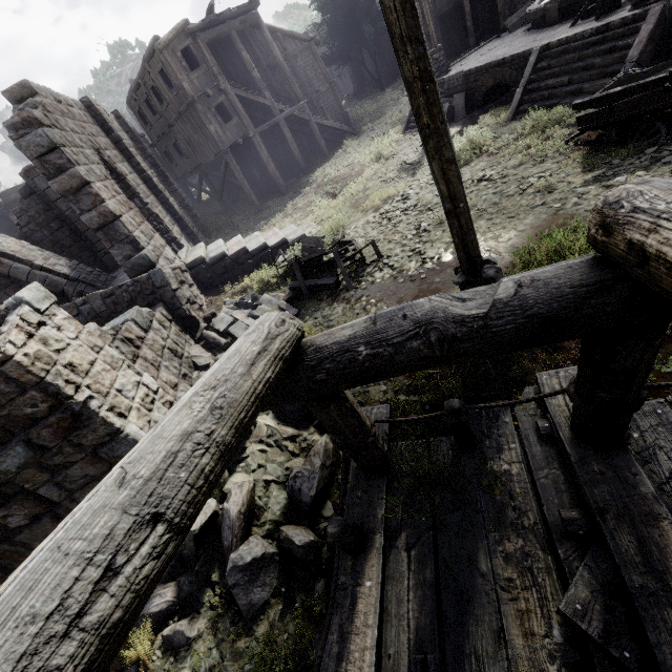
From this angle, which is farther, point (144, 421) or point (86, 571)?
point (144, 421)

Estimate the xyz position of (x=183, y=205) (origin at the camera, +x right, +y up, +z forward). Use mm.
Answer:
(-9016, 7714, 19828)

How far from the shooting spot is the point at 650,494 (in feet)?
9.18

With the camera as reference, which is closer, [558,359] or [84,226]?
[558,359]

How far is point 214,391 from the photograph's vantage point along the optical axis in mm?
1756

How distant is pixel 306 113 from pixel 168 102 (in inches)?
340

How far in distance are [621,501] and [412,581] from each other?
6.43 feet

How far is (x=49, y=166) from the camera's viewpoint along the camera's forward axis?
8.23 m

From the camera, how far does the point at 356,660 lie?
2.81 m

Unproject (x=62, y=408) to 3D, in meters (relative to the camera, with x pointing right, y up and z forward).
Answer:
(-2.97, -0.79, 3.65)

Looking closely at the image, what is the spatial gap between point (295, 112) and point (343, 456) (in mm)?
25078

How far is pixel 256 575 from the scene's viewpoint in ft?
13.0

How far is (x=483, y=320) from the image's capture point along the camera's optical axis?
2145 mm

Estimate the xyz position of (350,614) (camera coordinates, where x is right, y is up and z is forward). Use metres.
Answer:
(0.13, -2.56, 3.09)

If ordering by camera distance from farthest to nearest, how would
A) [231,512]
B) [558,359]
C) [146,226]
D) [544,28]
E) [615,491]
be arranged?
[544,28]
[146,226]
[558,359]
[231,512]
[615,491]

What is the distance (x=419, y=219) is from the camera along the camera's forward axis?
9734 millimetres

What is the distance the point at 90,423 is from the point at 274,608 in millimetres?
2956

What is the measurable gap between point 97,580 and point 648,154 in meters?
10.3

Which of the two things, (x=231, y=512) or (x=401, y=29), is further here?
(x=231, y=512)

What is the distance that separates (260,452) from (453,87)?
61.0 feet

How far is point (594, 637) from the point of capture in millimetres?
2369

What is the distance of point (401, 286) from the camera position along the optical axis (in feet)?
25.0

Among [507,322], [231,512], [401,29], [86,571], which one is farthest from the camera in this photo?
[231,512]
